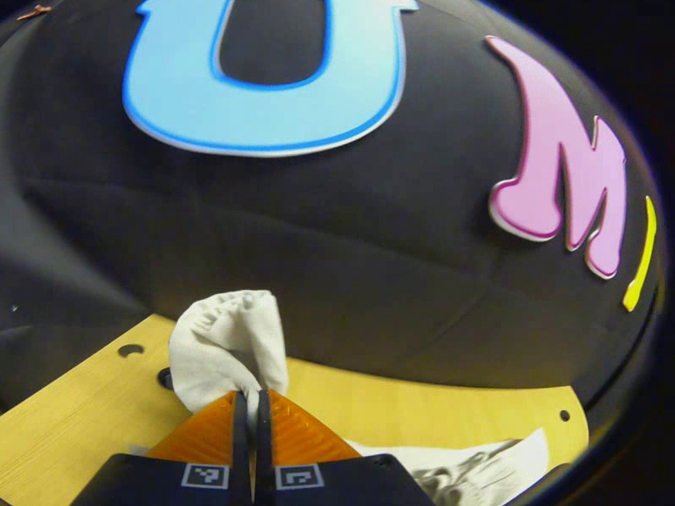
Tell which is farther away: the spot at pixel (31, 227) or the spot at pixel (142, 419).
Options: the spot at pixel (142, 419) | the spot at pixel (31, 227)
the spot at pixel (31, 227)

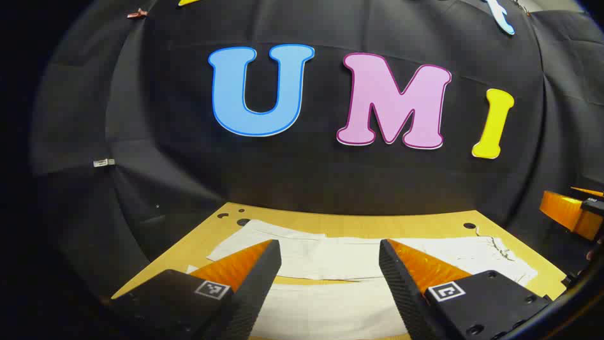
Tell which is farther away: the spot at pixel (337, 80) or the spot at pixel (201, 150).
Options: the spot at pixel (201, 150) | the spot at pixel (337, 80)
the spot at pixel (201, 150)

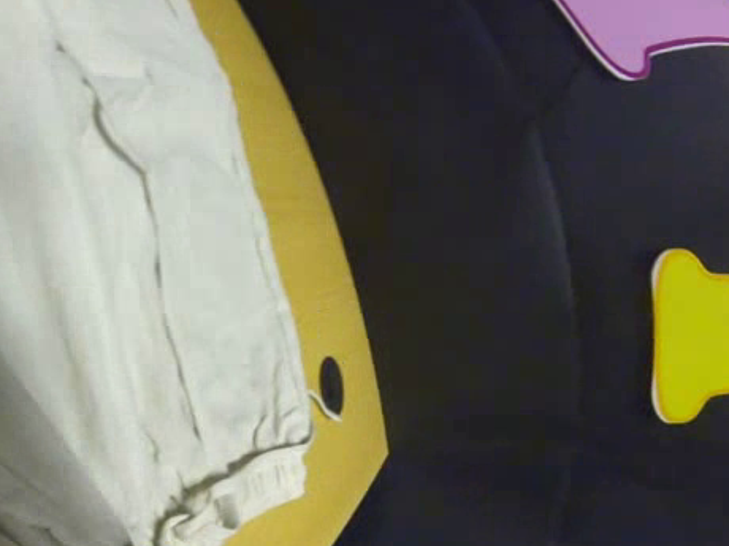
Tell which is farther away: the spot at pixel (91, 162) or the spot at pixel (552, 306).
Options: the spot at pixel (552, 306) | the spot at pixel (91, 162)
the spot at pixel (552, 306)

